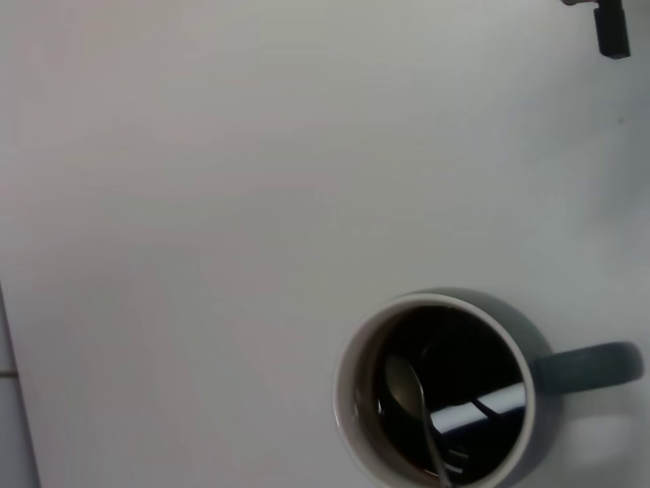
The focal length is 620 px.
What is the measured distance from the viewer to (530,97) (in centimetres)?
33.3

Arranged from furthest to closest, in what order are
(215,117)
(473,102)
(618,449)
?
1. (215,117)
2. (473,102)
3. (618,449)

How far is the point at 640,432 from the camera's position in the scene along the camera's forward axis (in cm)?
28.7

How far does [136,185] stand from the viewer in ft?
1.411

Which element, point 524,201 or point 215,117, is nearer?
point 524,201

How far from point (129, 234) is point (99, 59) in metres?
0.140

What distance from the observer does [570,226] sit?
1.031ft

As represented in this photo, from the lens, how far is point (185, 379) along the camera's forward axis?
0.389 m

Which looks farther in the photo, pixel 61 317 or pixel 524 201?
pixel 61 317

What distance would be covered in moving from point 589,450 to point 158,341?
10.11 inches

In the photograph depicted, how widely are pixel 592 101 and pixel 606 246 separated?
7.6 cm

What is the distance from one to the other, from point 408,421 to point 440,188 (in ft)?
0.417

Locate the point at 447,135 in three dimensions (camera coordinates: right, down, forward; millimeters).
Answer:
(72, -62, 347)

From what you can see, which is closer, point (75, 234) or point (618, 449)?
point (618, 449)

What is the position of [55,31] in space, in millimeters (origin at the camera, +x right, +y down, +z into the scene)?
(-205, -168, 487)

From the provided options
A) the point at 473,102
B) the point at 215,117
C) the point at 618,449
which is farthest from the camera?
the point at 215,117

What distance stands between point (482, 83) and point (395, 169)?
66mm

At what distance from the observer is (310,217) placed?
0.372 m

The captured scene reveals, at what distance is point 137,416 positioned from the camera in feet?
1.309

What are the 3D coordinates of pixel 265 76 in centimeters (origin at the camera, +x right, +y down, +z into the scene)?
(-3.4, -11.0, 40.1)

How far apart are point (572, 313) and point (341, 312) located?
12.1 centimetres

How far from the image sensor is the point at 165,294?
0.406 m

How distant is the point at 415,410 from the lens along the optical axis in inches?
11.56
